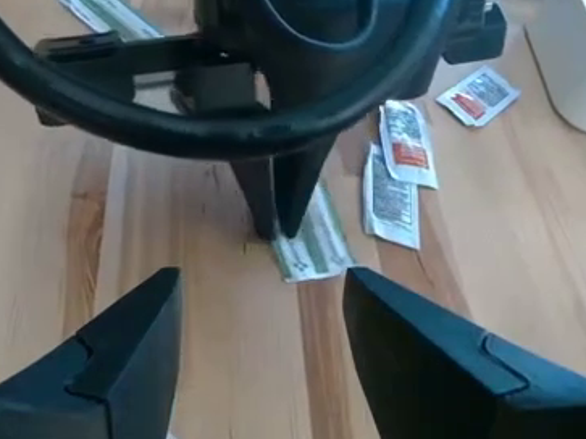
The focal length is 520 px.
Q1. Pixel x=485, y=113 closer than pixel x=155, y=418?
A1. no

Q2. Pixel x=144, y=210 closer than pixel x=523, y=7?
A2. yes

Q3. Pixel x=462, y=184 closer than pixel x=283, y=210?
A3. no

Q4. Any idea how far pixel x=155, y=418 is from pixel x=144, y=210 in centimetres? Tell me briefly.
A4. distance from pixel x=155, y=418 to pixel x=144, y=210 is roughly 16.4 cm

